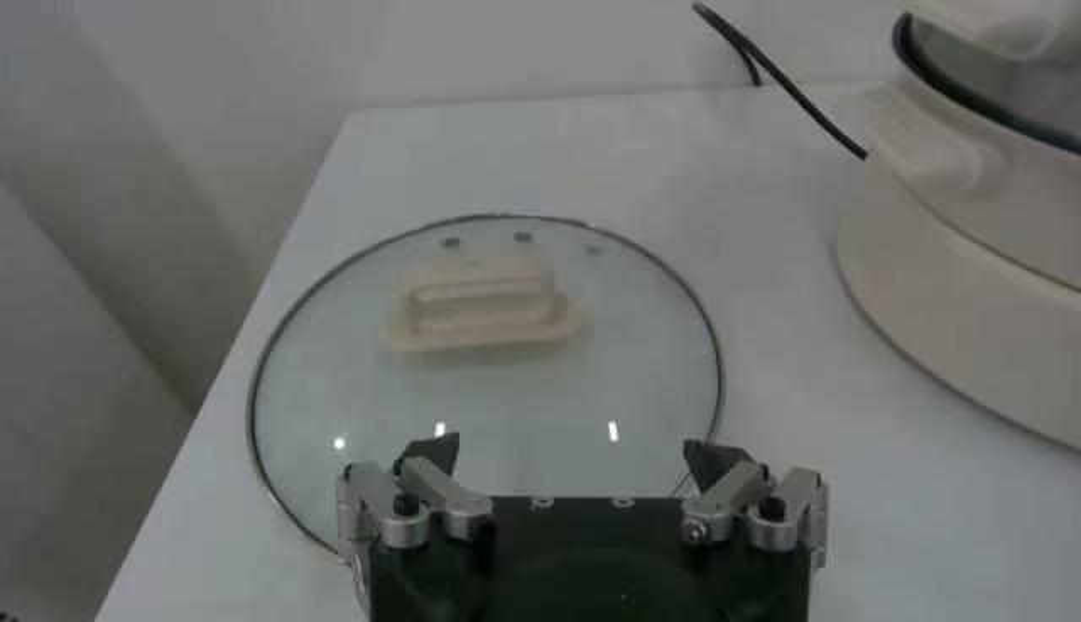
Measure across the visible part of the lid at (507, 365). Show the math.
Actual span ≈ 28.4 cm
Edge pixels: (249, 406), (712, 333)
Apparent span = √((712 - 249)² + (406 - 333)²) = 469 px
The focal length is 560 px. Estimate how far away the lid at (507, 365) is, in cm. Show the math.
Distance = focal length · actual span / apparent span = 560 · 28.4 / 469 = 33.9 cm
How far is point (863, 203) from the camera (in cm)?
35.8
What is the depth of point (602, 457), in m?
0.292
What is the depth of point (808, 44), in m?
0.597
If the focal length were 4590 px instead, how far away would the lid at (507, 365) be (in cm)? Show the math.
Distance = focal length · actual span / apparent span = 4590 · 28.4 / 469 = 277.9 cm
